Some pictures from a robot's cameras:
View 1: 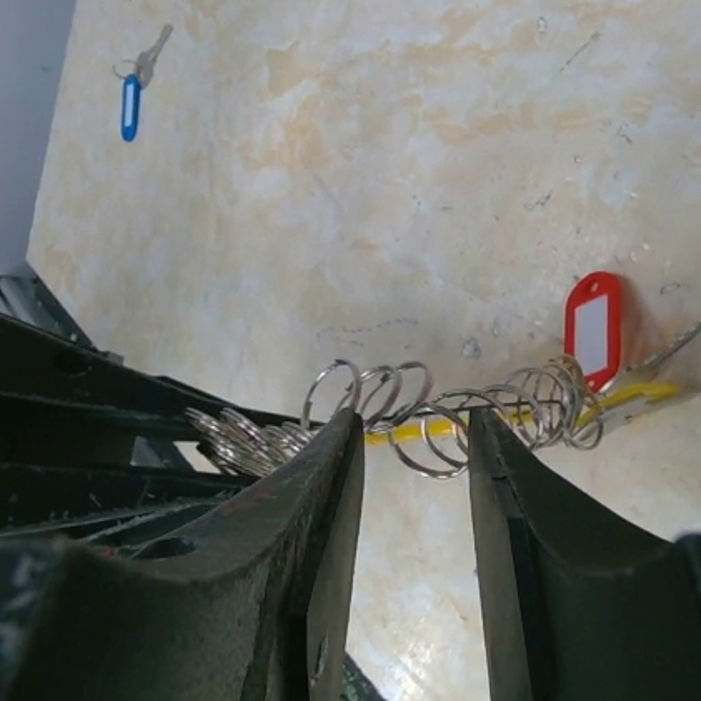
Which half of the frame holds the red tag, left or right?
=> Right.
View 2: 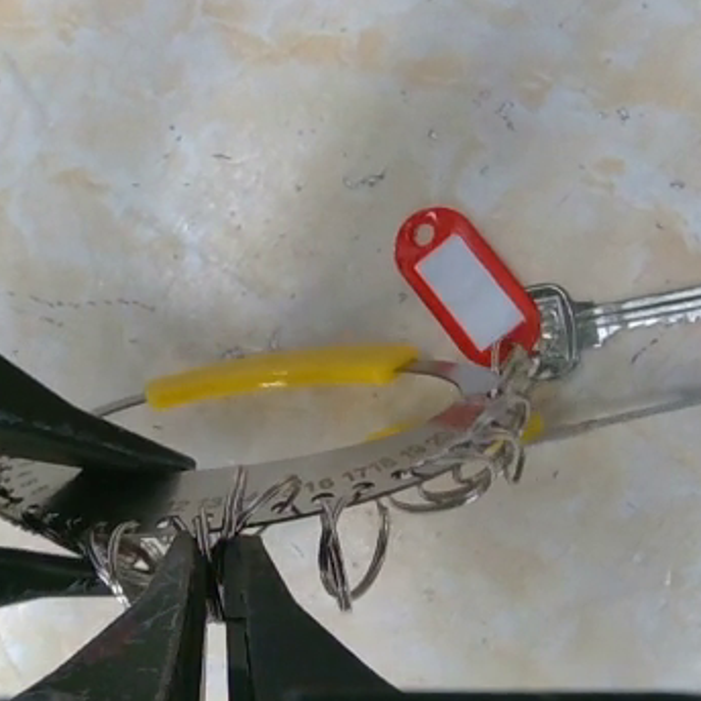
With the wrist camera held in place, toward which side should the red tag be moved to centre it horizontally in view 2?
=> Left.
